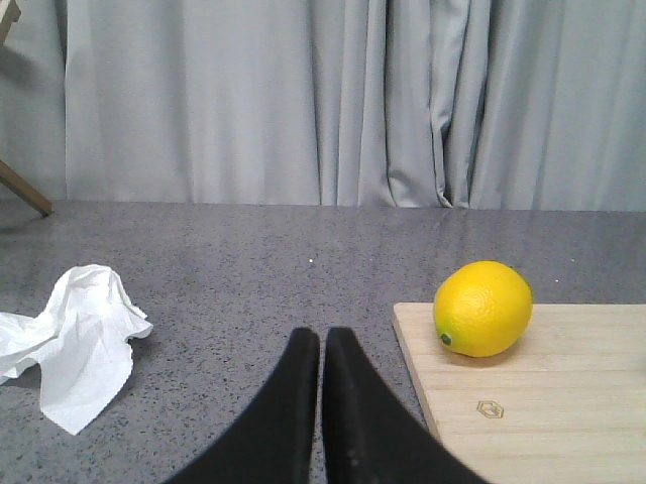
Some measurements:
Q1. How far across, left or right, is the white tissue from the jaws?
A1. 18.0 cm to the left, approximately.

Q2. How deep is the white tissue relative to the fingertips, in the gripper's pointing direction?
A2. I'd say 22.6 cm.

